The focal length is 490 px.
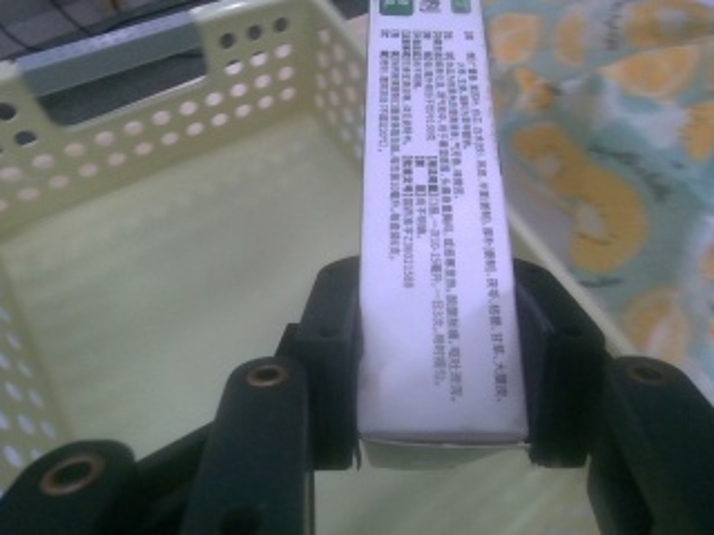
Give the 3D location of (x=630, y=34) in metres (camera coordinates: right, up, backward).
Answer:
(0.163, 0.139, -0.277)

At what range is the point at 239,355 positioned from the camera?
0.817ft

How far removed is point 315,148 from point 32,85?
14.7cm

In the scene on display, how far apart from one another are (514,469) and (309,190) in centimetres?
19.1

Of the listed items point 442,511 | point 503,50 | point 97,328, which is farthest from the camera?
point 503,50

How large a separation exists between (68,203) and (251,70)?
125 millimetres

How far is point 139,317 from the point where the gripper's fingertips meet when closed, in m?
0.19

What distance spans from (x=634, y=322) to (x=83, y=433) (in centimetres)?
27.6

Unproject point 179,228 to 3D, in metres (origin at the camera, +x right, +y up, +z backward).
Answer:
(-0.099, 0.022, -0.279)

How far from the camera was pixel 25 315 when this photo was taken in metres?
0.25

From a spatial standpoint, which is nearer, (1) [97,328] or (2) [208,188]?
(1) [97,328]

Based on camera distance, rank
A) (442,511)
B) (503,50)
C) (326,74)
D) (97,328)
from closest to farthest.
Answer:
(442,511), (97,328), (326,74), (503,50)

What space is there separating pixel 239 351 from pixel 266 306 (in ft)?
0.09

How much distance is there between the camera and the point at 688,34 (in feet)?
0.85

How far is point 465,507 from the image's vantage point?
225 millimetres

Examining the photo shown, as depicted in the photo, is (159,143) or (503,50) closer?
(159,143)

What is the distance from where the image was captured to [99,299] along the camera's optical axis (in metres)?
0.26

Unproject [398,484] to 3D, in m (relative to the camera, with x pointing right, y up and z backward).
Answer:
(0.020, -0.103, -0.227)

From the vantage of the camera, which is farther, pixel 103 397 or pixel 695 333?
pixel 695 333

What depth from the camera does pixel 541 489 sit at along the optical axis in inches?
9.06

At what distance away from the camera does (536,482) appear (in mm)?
231

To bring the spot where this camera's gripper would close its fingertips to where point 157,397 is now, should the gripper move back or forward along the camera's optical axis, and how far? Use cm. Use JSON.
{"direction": "forward", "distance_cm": 12.5}

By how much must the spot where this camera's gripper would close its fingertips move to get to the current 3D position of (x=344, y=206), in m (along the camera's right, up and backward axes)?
(-0.023, 0.044, -0.179)

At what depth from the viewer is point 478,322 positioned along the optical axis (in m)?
0.07

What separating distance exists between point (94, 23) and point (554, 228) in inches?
54.69

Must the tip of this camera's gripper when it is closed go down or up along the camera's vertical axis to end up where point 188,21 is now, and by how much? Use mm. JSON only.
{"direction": "up", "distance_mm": 127}

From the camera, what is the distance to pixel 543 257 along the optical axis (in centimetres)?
19.5
